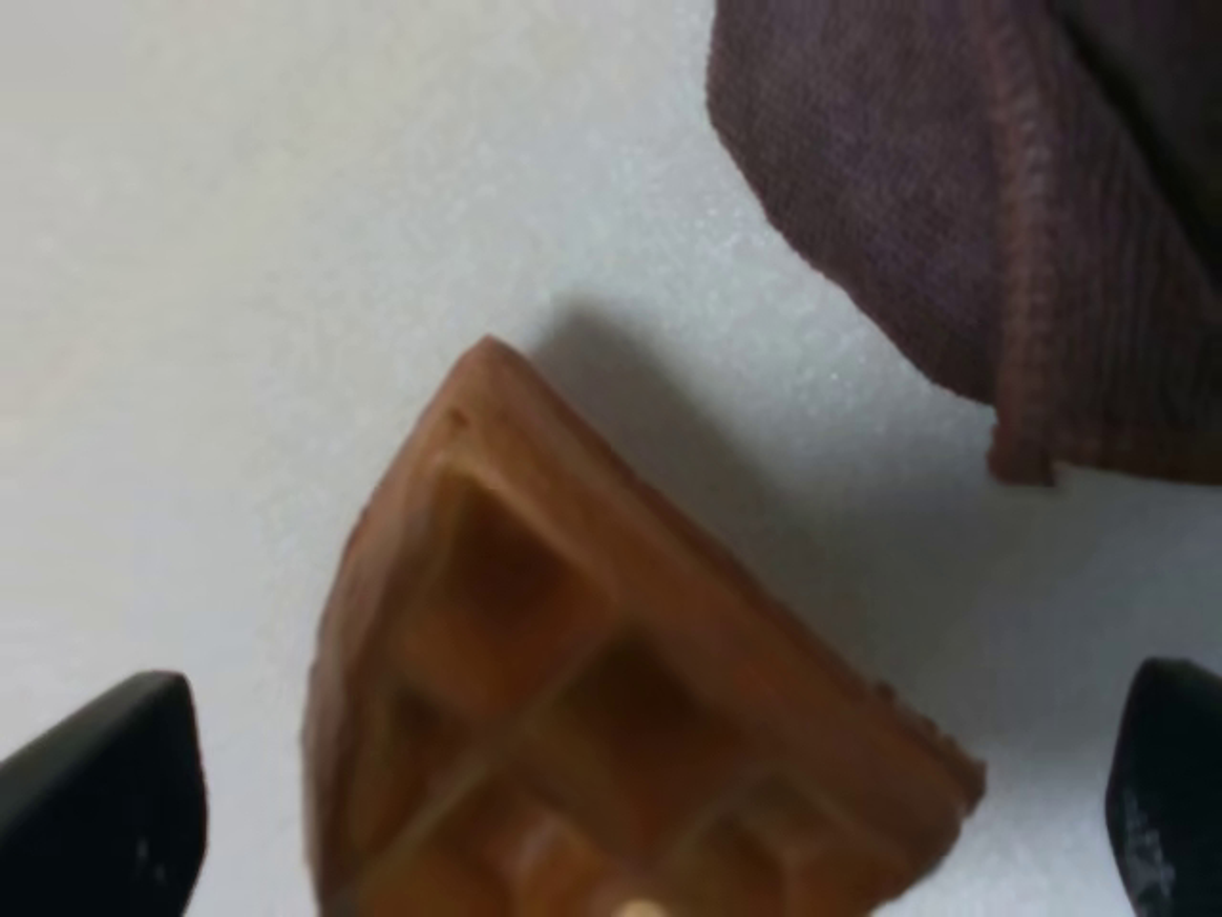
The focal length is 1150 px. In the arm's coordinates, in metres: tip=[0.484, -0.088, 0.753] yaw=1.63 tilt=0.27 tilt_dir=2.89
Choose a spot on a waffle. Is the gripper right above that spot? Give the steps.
Waffle: at (573, 705)
Going straight down, the gripper lands at: (654, 747)
Error right in the image ~ -0.009 m
Error up in the image ~ 0.007 m
Image right, in the arm's axes = (cos(yaw), sin(yaw)) = (cos(1.63), sin(1.63)) = (-0.059, 0.998)
Image up, in the arm's axes = (-sin(yaw), cos(yaw)) = (-0.998, -0.059)
Move = error right * image right + error up * image up = -0.009 * (-0.059, 0.998) + 0.007 * (-0.998, -0.059) = (-0.006, -0.009) m
Target = tip + move = (0.484, -0.088) + (-0.006, -0.009) = (0.478, -0.097) m
Distance to move = sqrt((-0.006)**2 + (-0.009)**2) = 0.011 m
Lined up (within 0.02 m)? 0.011 < 0.02, so yes
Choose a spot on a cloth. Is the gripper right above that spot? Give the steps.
Cloth: at (1011, 174)
Going straight down, the gripper lands at: (654, 747)
Error right in the image ~ 0.032 m
Error up in the image ~ 0.058 m
Image right, in the arm's axes = (cos(yaw), sin(yaw)) = (cos(1.63), sin(1.63)) = (-0.059, 0.998)
Image up, in the arm's axes = (-sin(yaw), cos(yaw)) = (-0.998, -0.059)
Move = error right * image right + error up * image up = 0.032 * (-0.059, 0.998) + 0.058 * (-0.998, -0.059) = (-0.060, 0.029) m
Target = tip + move = (0.484, -0.088) + (-0.060, 0.029) = (0.424, -0.059) m
Distance to move = sqrt((-0.060)**2 + 0.029**2) = 0.067 m
Lined up (within 0.02 m)? 0.067 >= 0.02, so no
